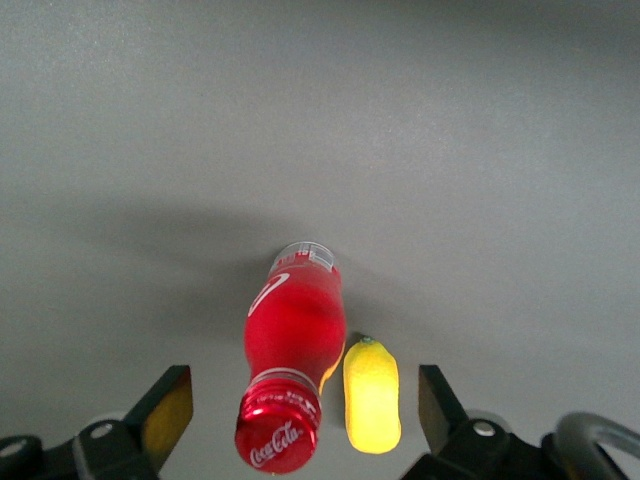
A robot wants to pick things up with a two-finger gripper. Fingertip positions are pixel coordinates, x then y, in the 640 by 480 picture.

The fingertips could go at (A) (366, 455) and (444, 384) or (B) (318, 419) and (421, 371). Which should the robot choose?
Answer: B

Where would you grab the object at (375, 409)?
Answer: [[329, 389], [406, 383]]

